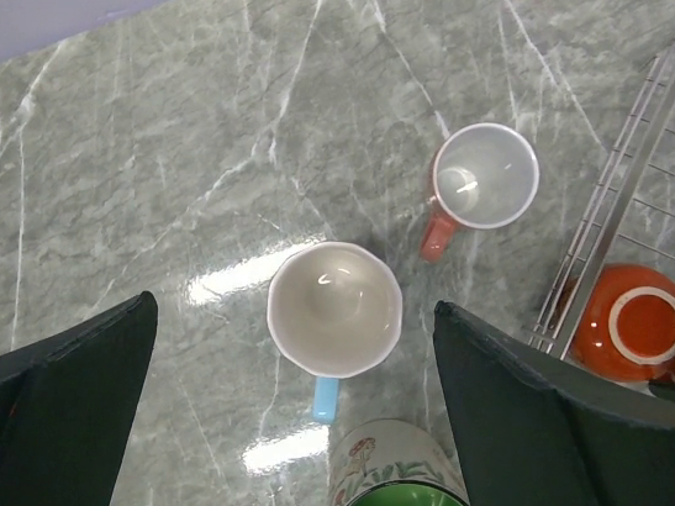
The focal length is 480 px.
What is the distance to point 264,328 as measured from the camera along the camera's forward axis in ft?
1.320

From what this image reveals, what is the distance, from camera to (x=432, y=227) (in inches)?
13.52

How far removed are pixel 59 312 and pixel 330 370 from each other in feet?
0.844

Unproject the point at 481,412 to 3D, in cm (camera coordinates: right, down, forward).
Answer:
(3.2, 3.6, 10.9)

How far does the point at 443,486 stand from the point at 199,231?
26.4cm

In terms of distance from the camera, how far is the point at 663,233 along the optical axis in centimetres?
40.8

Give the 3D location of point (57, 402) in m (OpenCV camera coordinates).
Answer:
(-0.054, 0.029, 0.090)

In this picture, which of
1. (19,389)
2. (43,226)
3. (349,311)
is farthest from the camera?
(43,226)

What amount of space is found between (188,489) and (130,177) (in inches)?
10.61

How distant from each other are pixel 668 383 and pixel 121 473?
0.418m

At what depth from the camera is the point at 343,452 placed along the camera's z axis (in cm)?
37.2

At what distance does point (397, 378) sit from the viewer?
0.404 m

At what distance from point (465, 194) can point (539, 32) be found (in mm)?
149

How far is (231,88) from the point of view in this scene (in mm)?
403

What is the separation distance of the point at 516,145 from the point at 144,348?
0.271 m

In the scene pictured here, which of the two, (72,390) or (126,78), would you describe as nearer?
(72,390)

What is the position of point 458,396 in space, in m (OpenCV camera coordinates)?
(0.031, 0.037, 0.126)

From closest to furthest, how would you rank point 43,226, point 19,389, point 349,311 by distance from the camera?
point 19,389
point 349,311
point 43,226

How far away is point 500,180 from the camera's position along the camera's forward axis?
1.161 feet

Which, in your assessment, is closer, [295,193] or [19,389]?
[19,389]

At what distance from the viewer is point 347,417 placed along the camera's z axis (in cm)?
40.3

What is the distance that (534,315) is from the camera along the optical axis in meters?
0.406

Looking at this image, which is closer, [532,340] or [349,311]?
[349,311]
